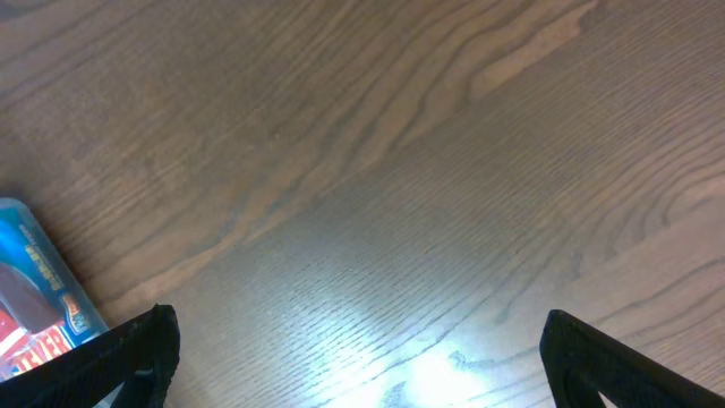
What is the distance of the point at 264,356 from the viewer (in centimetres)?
32.6

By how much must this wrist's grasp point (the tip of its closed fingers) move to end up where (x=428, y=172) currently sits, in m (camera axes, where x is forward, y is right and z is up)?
(0.209, 0.058, 0.059)

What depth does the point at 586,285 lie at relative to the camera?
0.318 meters

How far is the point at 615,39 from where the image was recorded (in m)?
0.289

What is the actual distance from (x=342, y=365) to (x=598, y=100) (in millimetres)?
311

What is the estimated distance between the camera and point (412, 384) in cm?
33.1

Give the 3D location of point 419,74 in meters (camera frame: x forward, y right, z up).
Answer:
(0.292, 0.048, 0.102)

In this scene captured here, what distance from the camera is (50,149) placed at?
0.299m

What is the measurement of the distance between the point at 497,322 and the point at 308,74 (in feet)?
0.870

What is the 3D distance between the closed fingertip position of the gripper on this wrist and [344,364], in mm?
258

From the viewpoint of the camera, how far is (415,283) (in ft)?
1.040

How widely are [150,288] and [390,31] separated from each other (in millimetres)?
295

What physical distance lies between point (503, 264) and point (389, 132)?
0.491ft

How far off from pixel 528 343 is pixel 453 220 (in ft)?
0.436

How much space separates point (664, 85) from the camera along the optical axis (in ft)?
0.965

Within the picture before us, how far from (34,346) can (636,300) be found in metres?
0.496

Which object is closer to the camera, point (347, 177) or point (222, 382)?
point (347, 177)

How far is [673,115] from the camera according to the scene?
0.297 m

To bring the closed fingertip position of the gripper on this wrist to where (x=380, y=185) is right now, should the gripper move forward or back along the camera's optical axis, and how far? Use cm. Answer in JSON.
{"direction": "forward", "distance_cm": 21.0}

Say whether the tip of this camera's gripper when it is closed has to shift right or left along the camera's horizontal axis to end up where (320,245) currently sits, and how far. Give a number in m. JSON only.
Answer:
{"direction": "left", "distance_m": 0.033}

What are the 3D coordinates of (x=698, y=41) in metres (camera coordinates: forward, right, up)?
(0.289, 0.269, 0.128)

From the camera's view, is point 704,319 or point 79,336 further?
point 704,319

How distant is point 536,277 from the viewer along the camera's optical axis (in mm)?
316

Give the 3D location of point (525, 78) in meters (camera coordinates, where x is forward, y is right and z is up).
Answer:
(0.293, 0.133, 0.099)
